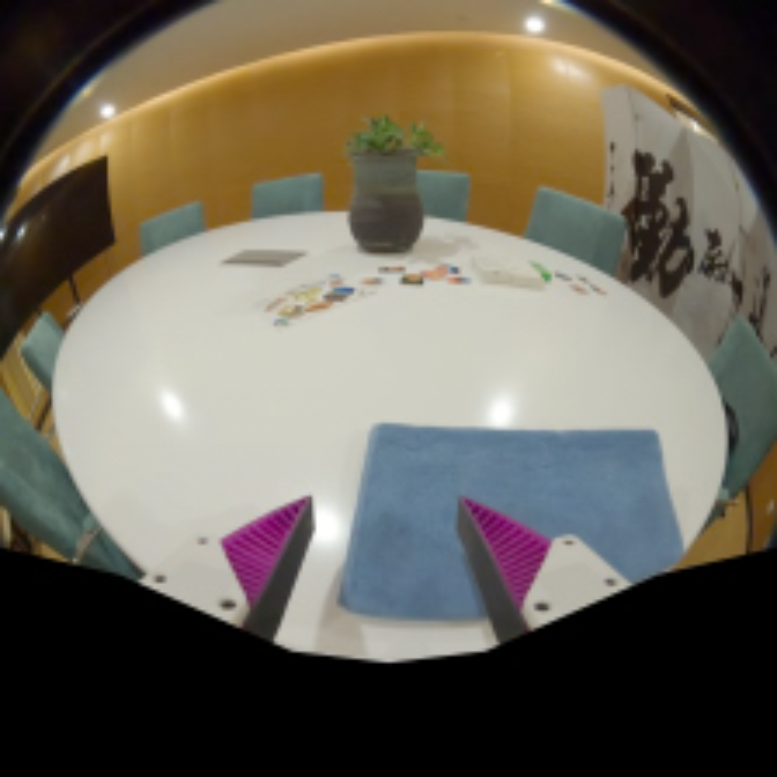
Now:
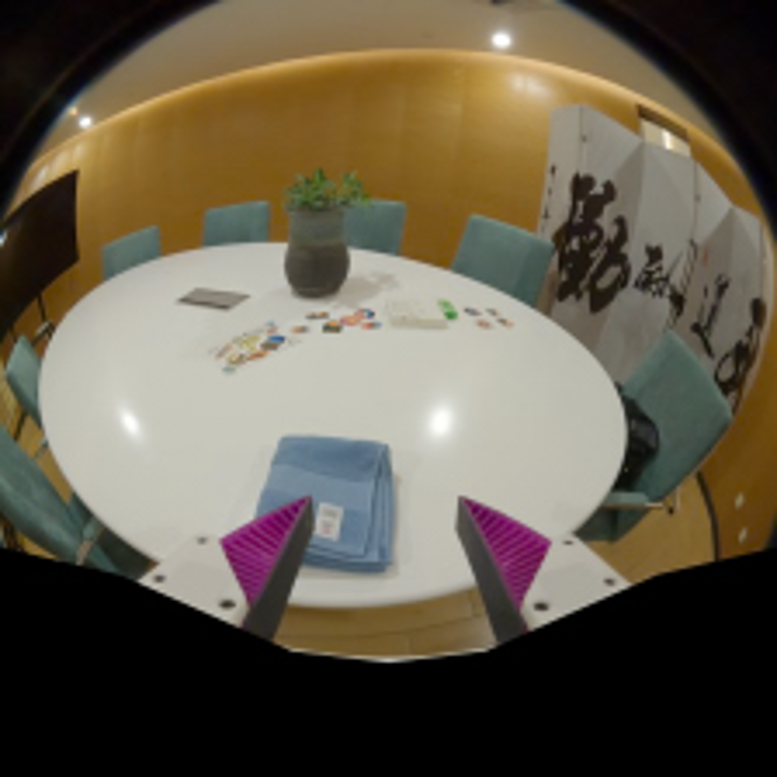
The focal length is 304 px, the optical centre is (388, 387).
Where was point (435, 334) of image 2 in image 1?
[532, 294]
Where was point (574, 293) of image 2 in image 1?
[645, 274]
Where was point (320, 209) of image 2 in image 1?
[391, 153]
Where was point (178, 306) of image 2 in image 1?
[224, 267]
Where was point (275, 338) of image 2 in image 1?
[342, 289]
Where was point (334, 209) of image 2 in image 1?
[406, 154]
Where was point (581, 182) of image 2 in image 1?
[642, 158]
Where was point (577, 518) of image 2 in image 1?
[698, 513]
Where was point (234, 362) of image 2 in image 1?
[289, 314]
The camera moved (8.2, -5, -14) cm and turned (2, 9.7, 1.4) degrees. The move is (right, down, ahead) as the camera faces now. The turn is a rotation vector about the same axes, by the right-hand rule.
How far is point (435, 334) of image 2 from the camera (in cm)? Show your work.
Match in image 1: (532, 294)
Lens distortion: too large to triangulate
Estimated depth ≈ 77.0 cm
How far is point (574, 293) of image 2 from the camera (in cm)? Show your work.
Match in image 1: (645, 274)
Lens distortion: too large to triangulate
Estimated depth ≈ 137.9 cm
